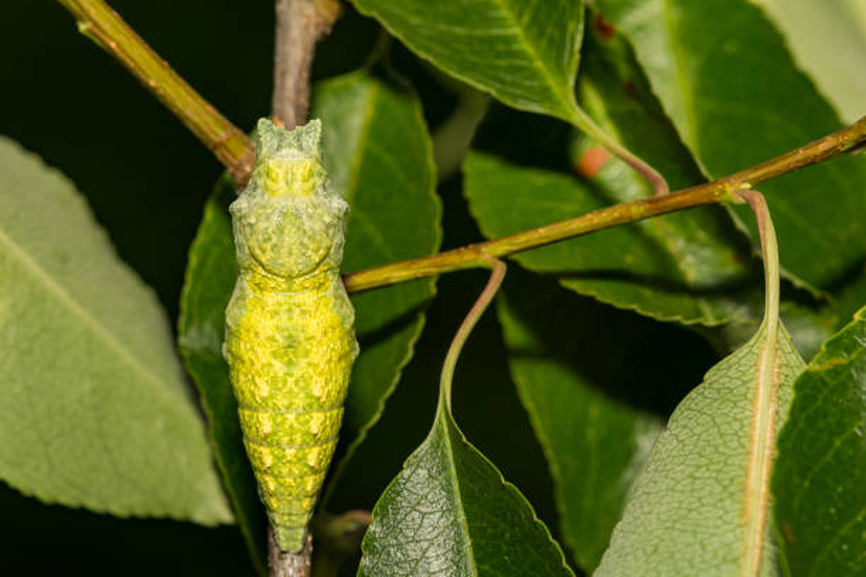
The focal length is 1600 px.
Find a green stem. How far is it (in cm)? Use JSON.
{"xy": [469, 330], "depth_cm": 11.7}
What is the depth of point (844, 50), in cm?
17.4
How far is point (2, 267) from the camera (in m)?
0.14
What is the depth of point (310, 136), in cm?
11.2
